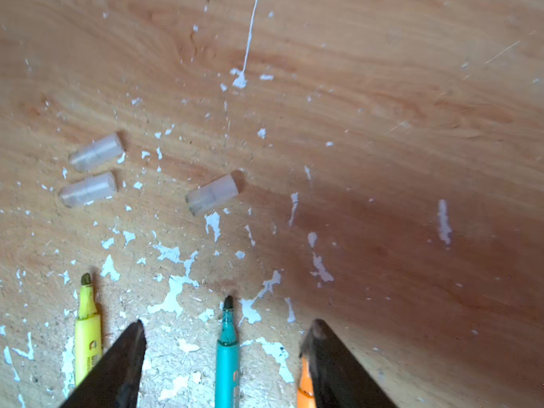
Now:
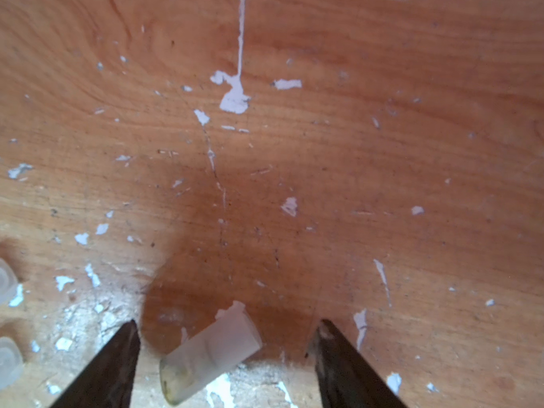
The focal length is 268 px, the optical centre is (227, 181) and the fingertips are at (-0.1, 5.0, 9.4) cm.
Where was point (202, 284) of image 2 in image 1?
[211, 165]
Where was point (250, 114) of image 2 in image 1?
[246, 88]
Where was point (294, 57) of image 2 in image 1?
[270, 66]
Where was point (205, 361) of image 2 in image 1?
[209, 195]
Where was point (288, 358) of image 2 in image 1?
[252, 211]
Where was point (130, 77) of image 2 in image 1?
[193, 67]
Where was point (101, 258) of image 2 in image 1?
[165, 145]
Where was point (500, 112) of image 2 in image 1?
[376, 101]
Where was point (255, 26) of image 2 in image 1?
[253, 52]
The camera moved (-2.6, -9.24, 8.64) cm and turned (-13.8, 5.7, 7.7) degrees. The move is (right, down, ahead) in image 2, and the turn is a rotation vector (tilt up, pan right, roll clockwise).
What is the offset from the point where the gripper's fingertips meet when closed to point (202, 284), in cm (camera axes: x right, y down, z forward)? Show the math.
Match in image 1: (211, 165)
Lens distortion: small
Without the rotation = (211, 165) rotated by (13.8, -5.7, -7.7) degrees = (176, 102)
Disparity in y = 102 - 284 = -182 px
Pixels from centre = 102 - 181 = -79 px
Depth = (focal length * move down - pixels from centre * move ahead) / disparity = (268 * (-9.24) - (-79) * 8.64) / (-182) = (-2476.32 - (-682.56)) / (-182) = -1793.76 / (-182) = 9.9 cm
Right of the camera: about -0.9 cm
Down from the camera: about 3.6 cm
From the fingertips = (right, down, depth) - fingertips = (-0.9, 3.6, 9.9) - (-0.1, 5.0, 9.4) = (-0.8, -1.4, 0.5) cm
Between the fingers? maybe
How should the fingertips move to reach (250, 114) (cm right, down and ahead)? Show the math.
Match in image 1: (246, 88)
Lens distortion: small, but non-square pixels can throw off triangulation
Depth by eye: about 10.1 cm
Right of the camera: about 0.9 cm
Down from the camera: about -2.3 cm
From the fingertips = (right, down, depth) - fingertips = (0.9, -2.3, 10.1) - (-0.1, 5.0, 9.4) = (1.0, -7.3, 0.7) cm
Between the fingers? no
